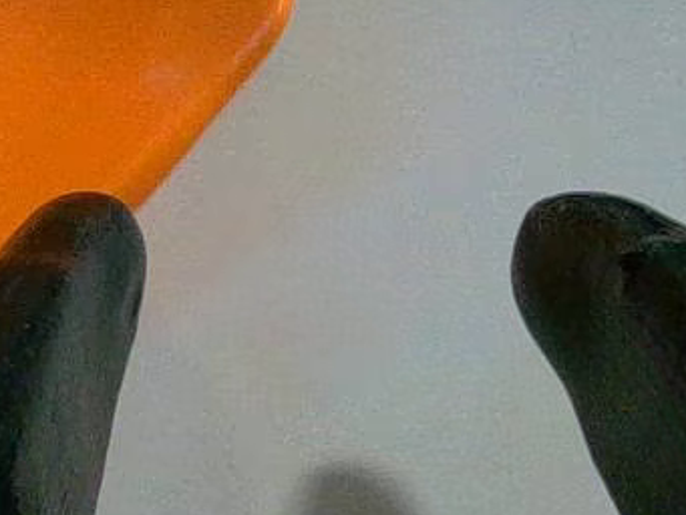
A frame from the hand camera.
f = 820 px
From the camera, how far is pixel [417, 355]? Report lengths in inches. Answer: 6.4 in.
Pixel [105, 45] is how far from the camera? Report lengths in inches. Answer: 6.3 in.
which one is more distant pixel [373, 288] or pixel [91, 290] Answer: Pixel [373, 288].
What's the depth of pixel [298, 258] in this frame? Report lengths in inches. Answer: 7.5 in.
